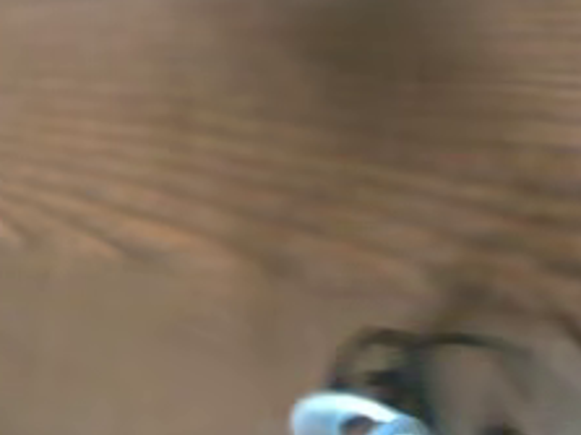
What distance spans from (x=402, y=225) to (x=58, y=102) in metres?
0.230

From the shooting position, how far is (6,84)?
513 millimetres

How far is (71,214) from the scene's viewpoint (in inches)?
18.04

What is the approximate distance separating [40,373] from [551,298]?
10.61 inches

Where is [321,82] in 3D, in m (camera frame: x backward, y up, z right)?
(-0.392, 0.061, 0.015)

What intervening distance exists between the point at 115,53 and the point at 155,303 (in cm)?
14.4

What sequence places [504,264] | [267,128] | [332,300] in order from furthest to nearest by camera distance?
[267,128] → [332,300] → [504,264]

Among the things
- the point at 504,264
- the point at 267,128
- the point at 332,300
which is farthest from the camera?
the point at 267,128

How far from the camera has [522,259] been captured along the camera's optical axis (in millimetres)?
321

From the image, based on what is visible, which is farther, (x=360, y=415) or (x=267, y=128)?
(x=267, y=128)

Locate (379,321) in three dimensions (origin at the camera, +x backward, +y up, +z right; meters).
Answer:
(-0.347, -0.043, 0.037)

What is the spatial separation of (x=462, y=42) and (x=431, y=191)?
6.4 cm

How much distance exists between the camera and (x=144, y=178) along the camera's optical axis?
43.6cm

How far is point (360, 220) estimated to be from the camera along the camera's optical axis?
363 mm

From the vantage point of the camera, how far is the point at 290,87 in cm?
40.0

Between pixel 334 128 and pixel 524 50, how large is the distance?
8.9cm

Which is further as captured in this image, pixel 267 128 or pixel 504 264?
pixel 267 128

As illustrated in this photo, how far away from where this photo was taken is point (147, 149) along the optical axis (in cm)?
44.0

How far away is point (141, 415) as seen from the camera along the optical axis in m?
0.402

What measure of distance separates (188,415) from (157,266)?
76 mm

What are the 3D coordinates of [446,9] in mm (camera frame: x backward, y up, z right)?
(-365, 88, 67)

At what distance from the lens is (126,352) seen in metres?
0.416
